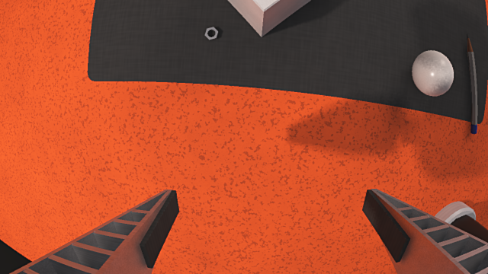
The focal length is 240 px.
[INFO] end-effector offset to the ball at (432, 73): 13.2 centimetres right, 6.7 centimetres up and 6.2 centimetres forward
[INFO] claw tip to the nut at (211, 30) distance: 14.1 centimetres
[INFO] pixel (300, 75) distance (gripper tips): 11.5 centimetres
[INFO] depth at the pencil at (473, 87): 16.4 centimetres
